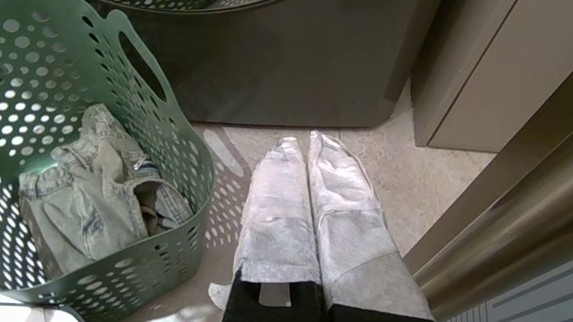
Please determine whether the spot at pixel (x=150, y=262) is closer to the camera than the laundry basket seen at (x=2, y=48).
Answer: Yes.
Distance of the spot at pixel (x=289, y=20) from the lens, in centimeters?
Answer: 63.0cm.
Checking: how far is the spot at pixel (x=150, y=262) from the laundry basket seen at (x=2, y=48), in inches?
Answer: 14.2in.
